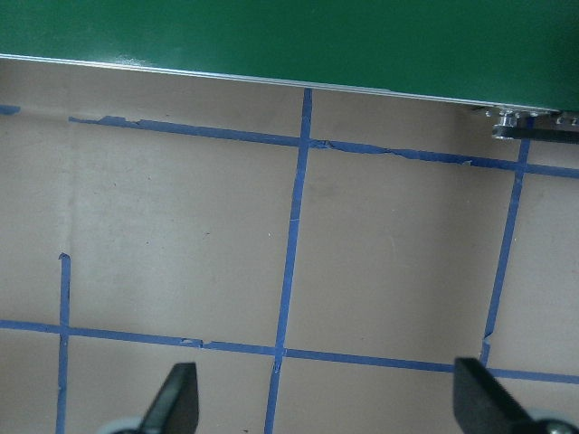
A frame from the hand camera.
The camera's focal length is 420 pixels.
Query: What's the depth of the surface at x=77, y=127 in this frame, in m? Round it.
Result: 0.44
Query: From this vantage point, how far off is the surface at x=211, y=235, in m? Round it.
Result: 0.46
Query: Estimate the distance between the camera and the surface at x=184, y=165. In m, please. Round it.
Result: 0.45
Query: Camera-to-surface at x=229, y=291 range, in m? Round it.
Result: 0.47
Query: Is the separation between the surface at x=387, y=353 and the camera under 0.3 meters? Return a boolean.
Result: False
